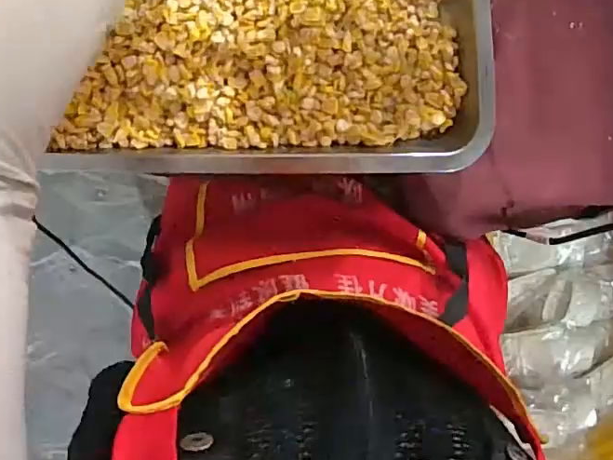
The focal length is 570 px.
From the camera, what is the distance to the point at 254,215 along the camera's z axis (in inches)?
19.02

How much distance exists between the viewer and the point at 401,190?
46.4 cm

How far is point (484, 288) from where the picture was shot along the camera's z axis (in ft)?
1.533

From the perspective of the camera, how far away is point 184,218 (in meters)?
0.506

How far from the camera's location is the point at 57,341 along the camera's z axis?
111.9 centimetres

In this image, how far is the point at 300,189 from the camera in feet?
1.585

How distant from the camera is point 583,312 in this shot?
3.347ft
